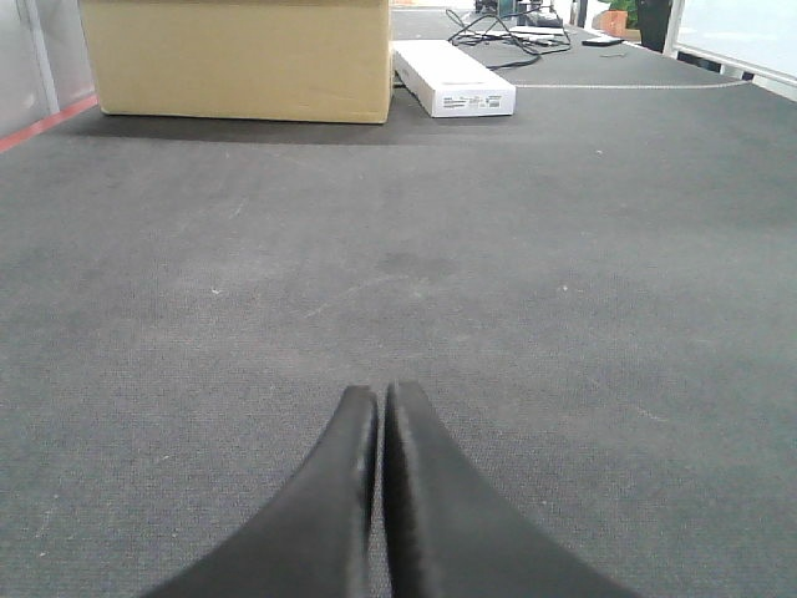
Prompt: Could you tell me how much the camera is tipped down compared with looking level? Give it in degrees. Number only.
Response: 30

